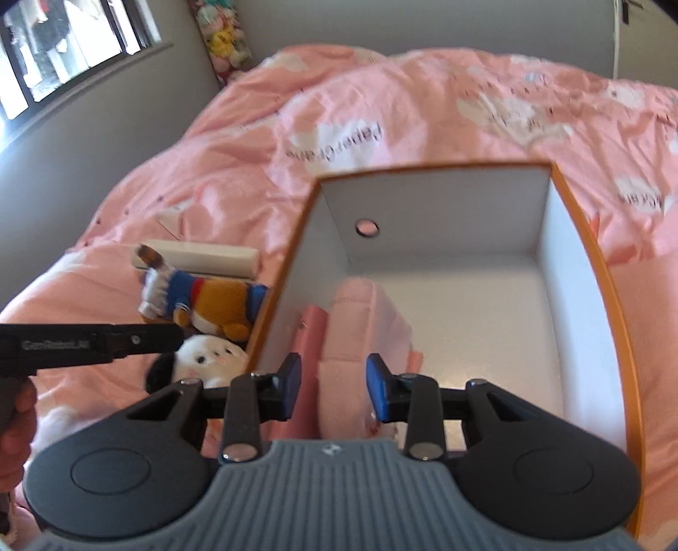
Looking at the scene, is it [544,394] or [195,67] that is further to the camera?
[195,67]

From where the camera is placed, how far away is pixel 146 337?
0.168 meters

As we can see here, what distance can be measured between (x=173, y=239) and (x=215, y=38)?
1761 millimetres

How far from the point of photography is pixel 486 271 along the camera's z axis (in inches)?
11.99

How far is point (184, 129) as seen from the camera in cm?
142.2

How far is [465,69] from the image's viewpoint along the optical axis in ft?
2.098

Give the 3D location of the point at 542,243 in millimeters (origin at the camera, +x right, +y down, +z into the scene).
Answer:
(210, -40, 270)

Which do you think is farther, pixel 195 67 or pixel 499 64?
pixel 195 67

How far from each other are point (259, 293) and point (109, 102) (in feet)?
4.838

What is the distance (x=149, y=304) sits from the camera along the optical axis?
271 millimetres

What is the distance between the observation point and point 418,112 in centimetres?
42.1

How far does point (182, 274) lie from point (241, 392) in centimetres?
23.0

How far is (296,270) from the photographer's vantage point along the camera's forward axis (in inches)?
9.48

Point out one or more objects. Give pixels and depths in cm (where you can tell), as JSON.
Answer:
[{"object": "window", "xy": [63, 43]}, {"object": "pink tube", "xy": [311, 334]}, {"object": "white plush", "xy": [203, 358], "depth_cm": 22.9}]

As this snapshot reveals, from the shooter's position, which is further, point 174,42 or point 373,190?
point 174,42

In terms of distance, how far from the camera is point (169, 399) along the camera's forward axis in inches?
2.96

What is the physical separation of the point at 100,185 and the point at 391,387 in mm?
1510

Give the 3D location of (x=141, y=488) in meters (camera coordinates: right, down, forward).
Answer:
(-0.035, 0.037, 0.040)
